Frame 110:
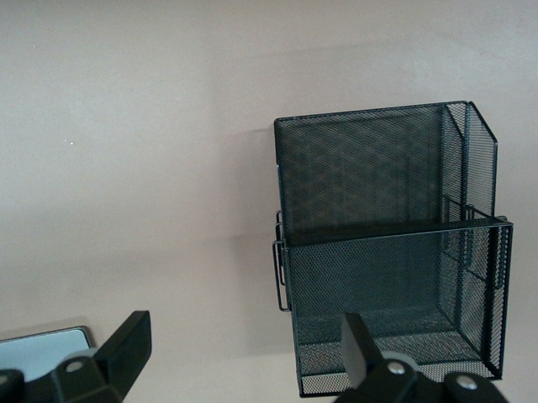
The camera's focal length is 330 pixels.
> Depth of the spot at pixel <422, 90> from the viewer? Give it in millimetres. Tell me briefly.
Roughly 457 mm from the viewpoint.
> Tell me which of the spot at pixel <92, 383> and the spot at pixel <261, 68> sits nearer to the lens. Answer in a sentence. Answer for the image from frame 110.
That's the spot at pixel <92, 383>.
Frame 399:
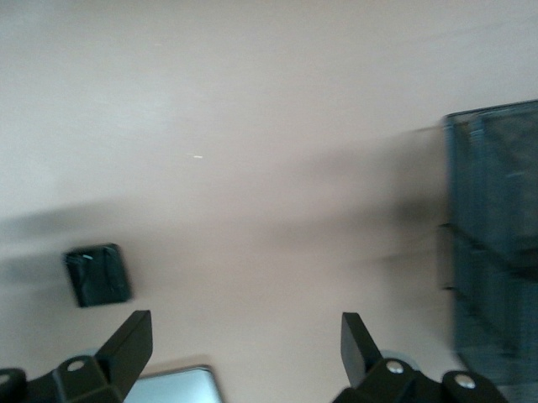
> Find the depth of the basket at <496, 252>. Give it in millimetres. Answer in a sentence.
It's roughly 317 mm from the lens.
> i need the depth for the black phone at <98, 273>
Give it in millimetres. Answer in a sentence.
The depth is 434 mm.
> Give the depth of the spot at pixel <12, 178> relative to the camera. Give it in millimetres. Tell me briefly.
418 mm, roughly.
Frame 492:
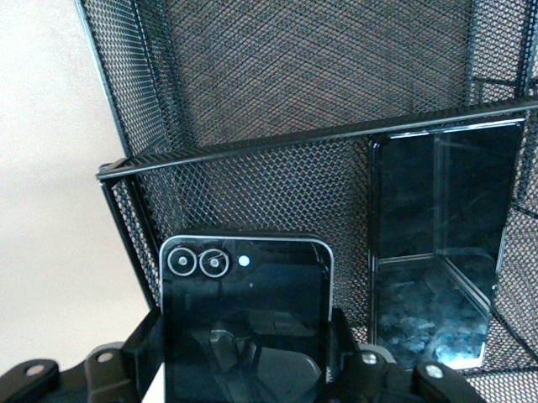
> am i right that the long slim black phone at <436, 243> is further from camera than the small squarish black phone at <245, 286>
Yes.
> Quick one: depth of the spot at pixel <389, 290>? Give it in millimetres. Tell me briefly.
184 mm, roughly.
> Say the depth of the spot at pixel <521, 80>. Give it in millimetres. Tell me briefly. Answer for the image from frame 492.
Roughly 213 mm from the viewpoint.
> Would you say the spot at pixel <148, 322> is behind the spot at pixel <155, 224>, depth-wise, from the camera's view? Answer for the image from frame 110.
No.
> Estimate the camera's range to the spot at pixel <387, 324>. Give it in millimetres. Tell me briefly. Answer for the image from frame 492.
Depth: 195 mm.
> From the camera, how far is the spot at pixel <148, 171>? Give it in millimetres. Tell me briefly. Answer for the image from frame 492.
About 147 mm.
